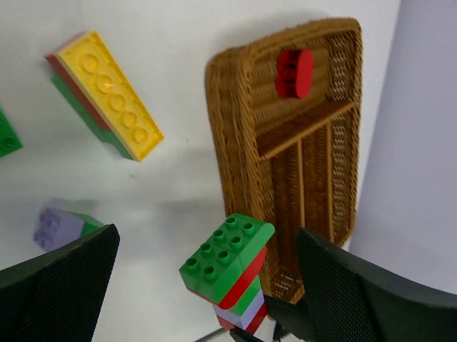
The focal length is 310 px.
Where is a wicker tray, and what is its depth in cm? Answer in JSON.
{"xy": [271, 175], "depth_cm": 47.3}
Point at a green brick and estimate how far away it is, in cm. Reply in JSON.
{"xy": [212, 270], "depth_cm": 20.8}
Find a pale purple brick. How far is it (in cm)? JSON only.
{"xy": [60, 227], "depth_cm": 24.0}
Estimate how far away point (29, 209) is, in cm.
25.0
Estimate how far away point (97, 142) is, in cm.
27.8
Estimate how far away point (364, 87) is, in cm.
67.2
